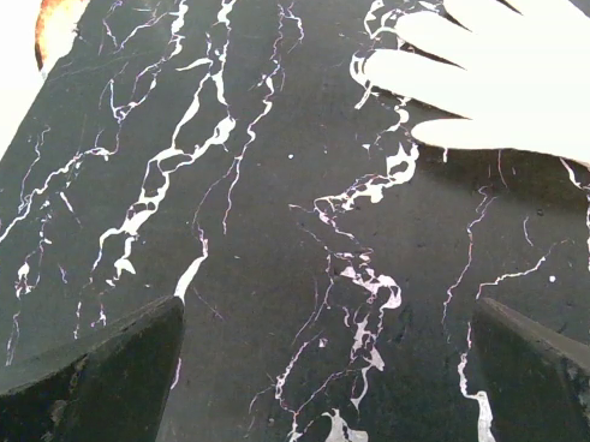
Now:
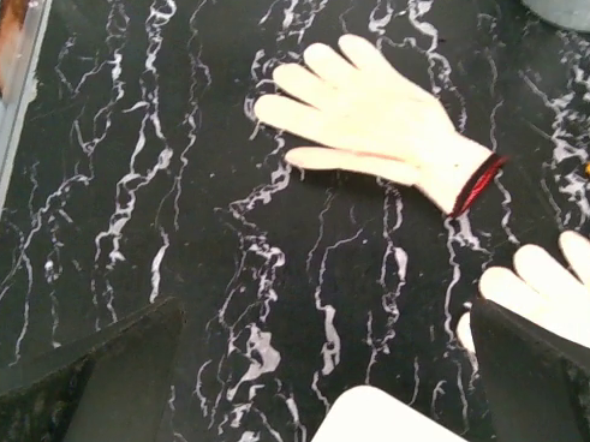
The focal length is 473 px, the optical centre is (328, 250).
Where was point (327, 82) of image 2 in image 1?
[478, 34]
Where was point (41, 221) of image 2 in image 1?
[31, 207]
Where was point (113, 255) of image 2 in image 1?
[120, 264]
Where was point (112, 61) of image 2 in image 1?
[174, 13]
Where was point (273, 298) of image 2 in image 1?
[377, 365]
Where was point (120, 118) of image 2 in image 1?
[171, 77]
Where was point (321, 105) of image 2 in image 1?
[468, 63]
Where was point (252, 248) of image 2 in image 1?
[346, 273]
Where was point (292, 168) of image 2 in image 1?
[421, 152]
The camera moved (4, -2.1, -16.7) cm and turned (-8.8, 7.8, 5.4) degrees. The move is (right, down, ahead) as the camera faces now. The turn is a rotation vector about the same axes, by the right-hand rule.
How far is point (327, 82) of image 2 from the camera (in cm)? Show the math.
Same point in image 1: (478, 34)
Lens distortion: small
Without the rotation = (478, 34) rotated by (8.8, -7.8, -5.4) degrees = (394, -64)
Parallax in y = -64 - 82 = -146 px
Pixels from centre = -64 - 250 = -314 px
Depth = (focal length * move down - pixels from centre * move ahead) / parallax = (473 * (-2.1) - (-314) * (-16.7)) / (-146) = (-993.3 - 5243.8) / (-146) = -6237.1 / (-146) = 42.7 cm
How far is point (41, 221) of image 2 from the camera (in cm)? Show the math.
Same point in image 1: (31, 207)
Lens distortion: small
Without the rotation = (31, 207) rotated by (8.8, -7.8, -5.4) degrees = (-83, 159)
Parallax in x = -83 - 41 = -124 px
Pixels from centre = -83 - 328 = -411 px
Depth = (focal length * move right - pixels from centre * move ahead) / parallax = (473 * 4 - (-411) * (-16.7)) / (-124) = (1892 - 6863.7) / (-124) = -4971.7 / (-124) = 40.1 cm
